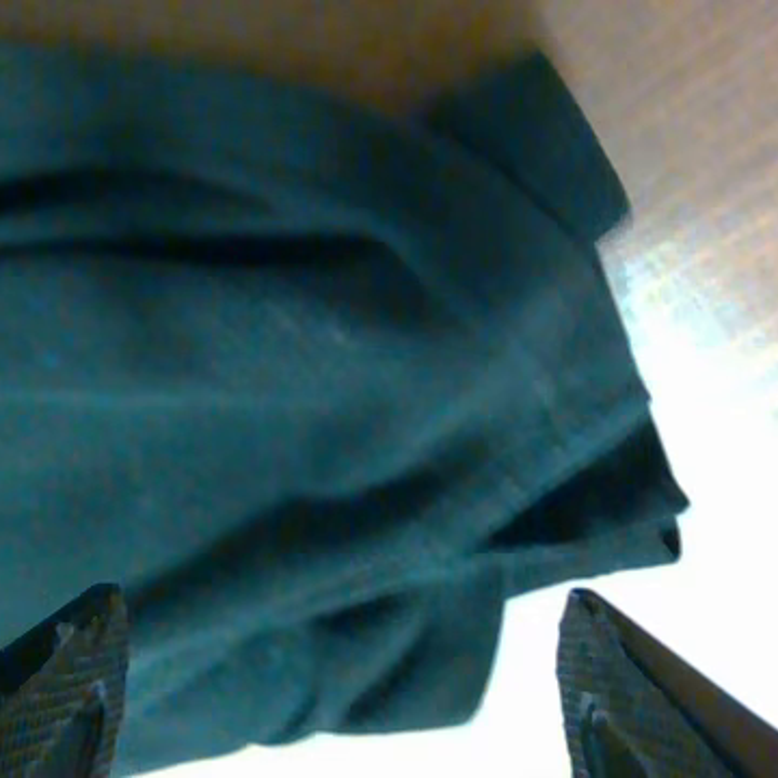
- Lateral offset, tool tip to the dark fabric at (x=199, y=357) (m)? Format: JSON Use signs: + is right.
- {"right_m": -0.026}
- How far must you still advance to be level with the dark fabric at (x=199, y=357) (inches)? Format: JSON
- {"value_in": 1.7}
